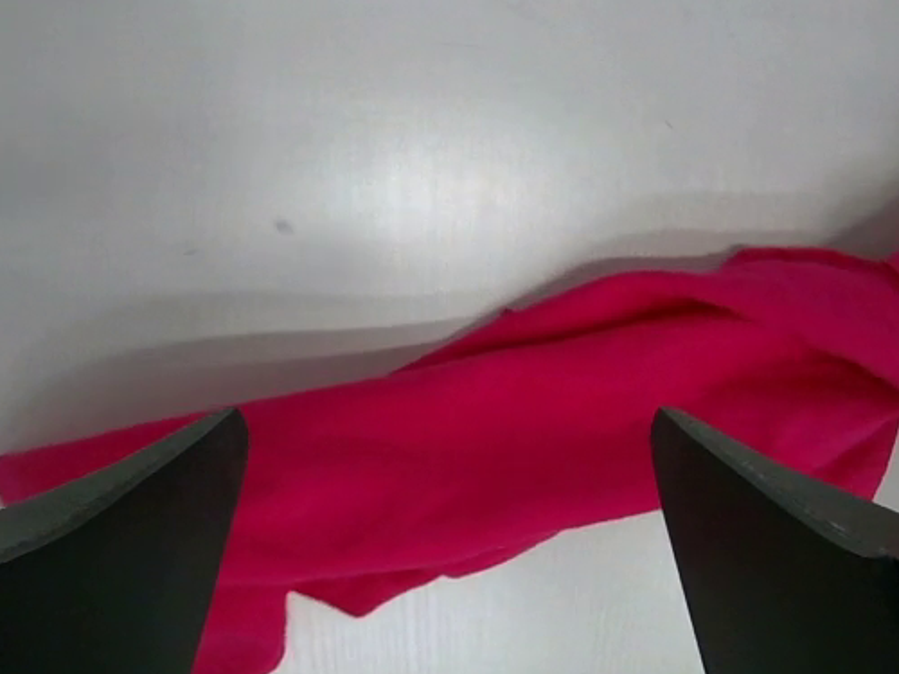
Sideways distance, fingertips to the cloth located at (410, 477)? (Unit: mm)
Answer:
left 14 millimeters
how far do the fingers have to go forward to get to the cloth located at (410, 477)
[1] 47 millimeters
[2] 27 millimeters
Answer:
1
